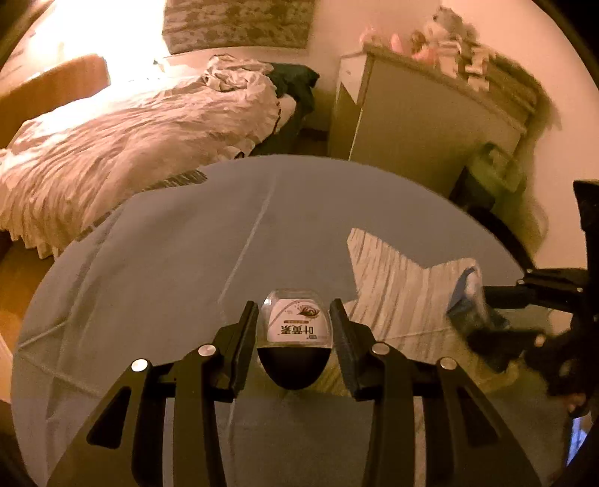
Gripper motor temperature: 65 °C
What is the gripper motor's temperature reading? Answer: 65 °C
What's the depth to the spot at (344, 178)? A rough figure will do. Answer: Estimated at 26 cm.
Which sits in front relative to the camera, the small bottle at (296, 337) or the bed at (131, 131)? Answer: I'd say the small bottle.
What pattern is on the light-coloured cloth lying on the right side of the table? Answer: Stripes
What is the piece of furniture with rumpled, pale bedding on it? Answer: A bed
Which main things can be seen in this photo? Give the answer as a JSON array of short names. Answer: ["bed", "table", "small bottle", "striped cloth", "cabinet", "stuffed toys", "books", "robot grippers"]
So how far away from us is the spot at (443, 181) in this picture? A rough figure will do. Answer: Somewhere near 61 cm.
